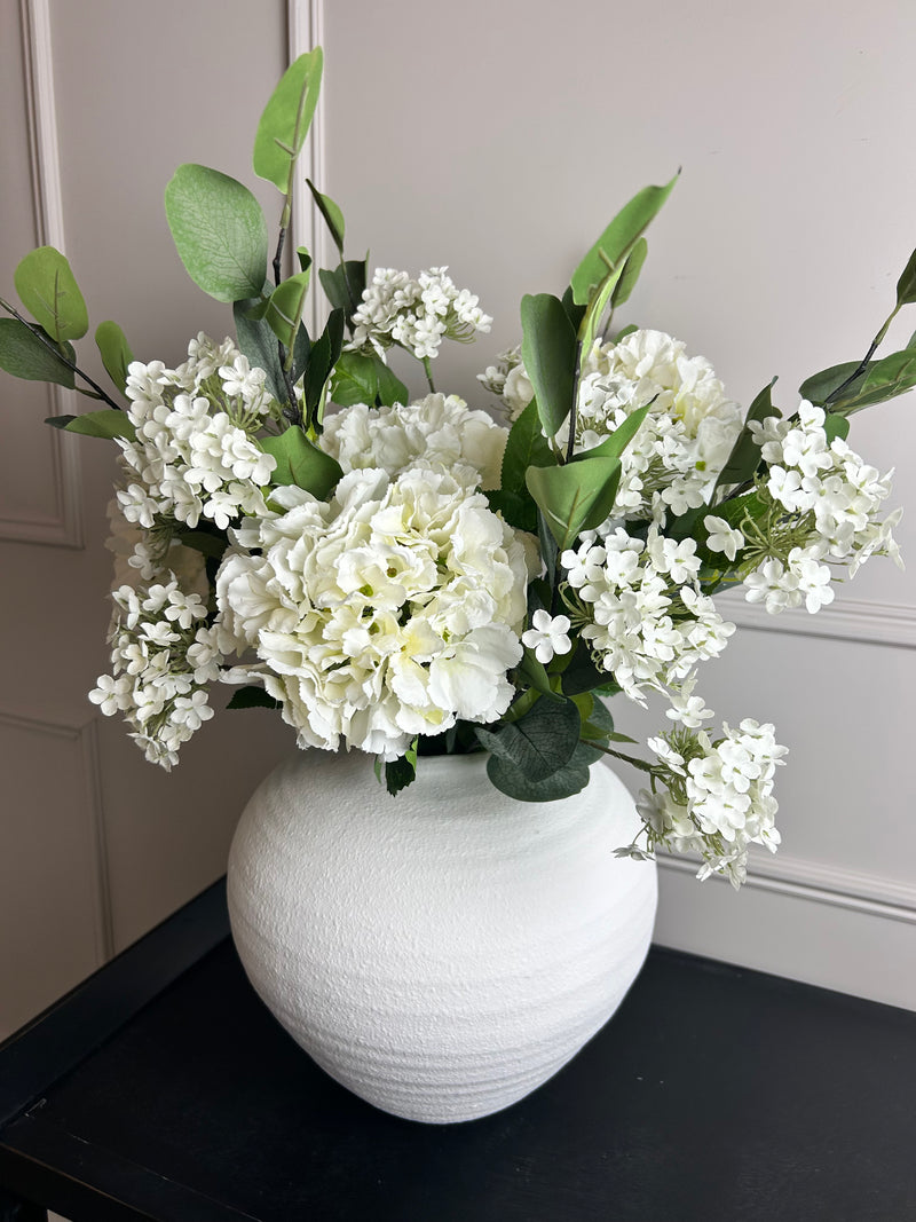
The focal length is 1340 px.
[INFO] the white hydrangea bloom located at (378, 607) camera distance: 27 inches
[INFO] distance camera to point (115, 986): 40 inches
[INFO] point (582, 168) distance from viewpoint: 40 inches
